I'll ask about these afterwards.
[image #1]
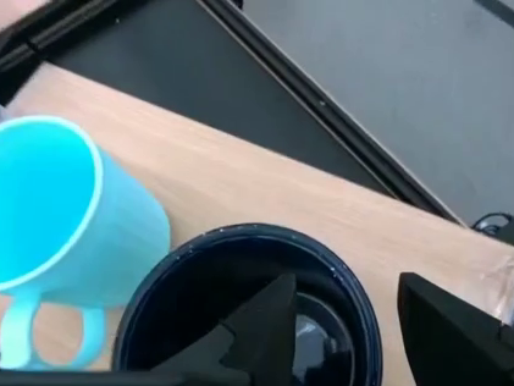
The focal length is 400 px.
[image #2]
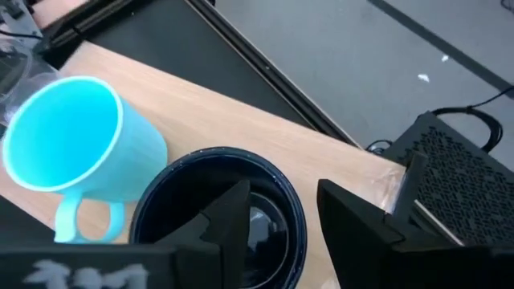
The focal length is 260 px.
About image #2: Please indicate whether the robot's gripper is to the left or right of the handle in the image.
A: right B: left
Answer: A
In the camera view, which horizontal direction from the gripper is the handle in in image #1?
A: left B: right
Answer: A
